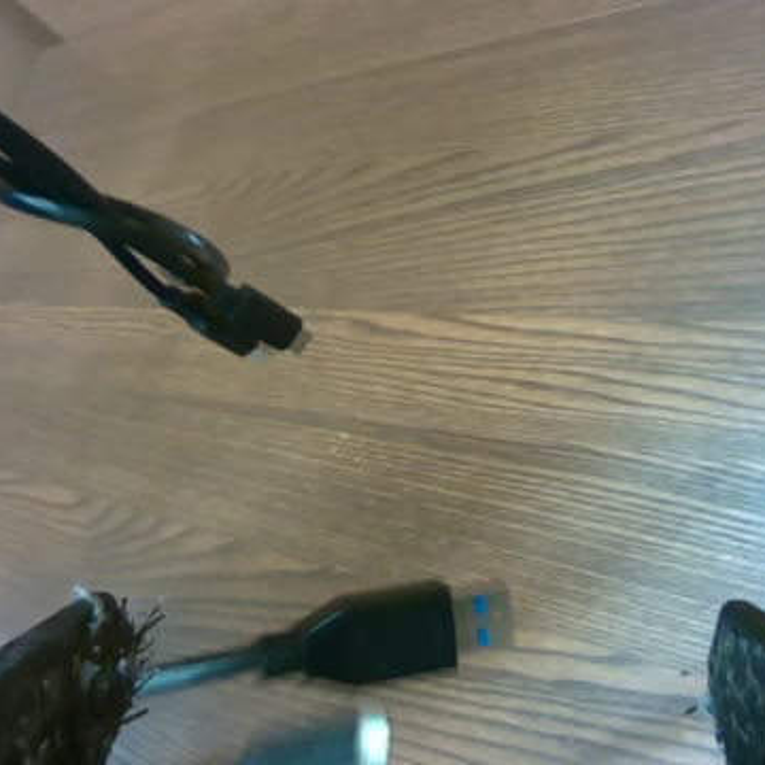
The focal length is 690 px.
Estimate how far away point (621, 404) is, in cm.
34.7
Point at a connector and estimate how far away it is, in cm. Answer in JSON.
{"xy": [392, 634], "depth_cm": 35.4}
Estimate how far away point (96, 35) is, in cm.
84.7
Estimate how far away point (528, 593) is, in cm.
33.8
